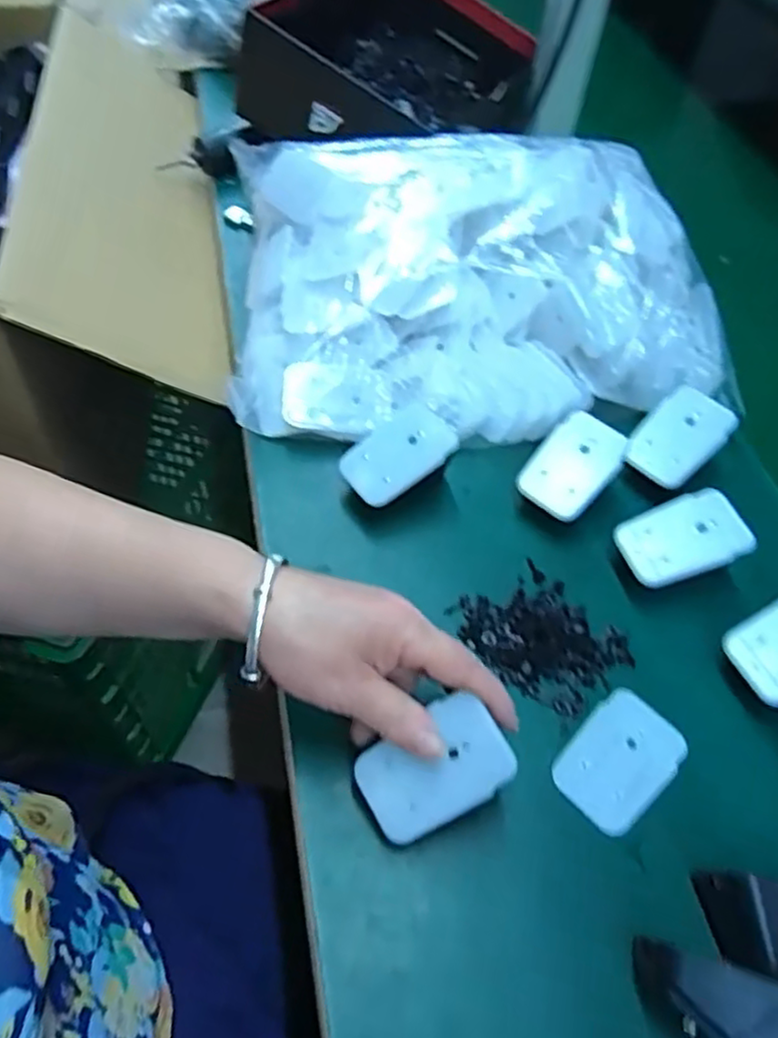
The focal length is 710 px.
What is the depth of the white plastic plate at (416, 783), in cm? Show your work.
Edges: (366, 806), (499, 728)
Real size ≈ 7.1 cm
Size in the image = √((499 − 366)² + (806 − 728)²) = 154 px
Distance = focal length × real size ÷ size in the image = 710 × 7.1 ÷ 154 = 32.7 cm
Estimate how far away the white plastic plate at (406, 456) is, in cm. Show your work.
Edges: (352, 490), (444, 420)
Real size ≈ 7.2 cm
Size in the image = √((444 − 352)² + (490 − 420)²) = 116 px
Distance = focal length × real size ÷ size in the image = 710 × 7.2 ÷ 116 = 44.1 cm
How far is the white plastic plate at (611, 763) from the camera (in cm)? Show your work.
Edges: (660, 715), (577, 809)
Real size ≈ 6.5 cm
Size in the image = √((660 − 577)² + (809 − 715)²) = 125 px
Distance = focal length × real size ÷ size in the image = 710 × 6.5 ÷ 125 = 36.9 cm
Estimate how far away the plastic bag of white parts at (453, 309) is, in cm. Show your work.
Edges: (230, 390), (738, 390)
Real size ≈ 37.6 cm
Size in the image = 738 − 230 = 508 px
Distance = focal length × real size ÷ size in the image = 710 × 37.6 ÷ 508 = 52.6 cm
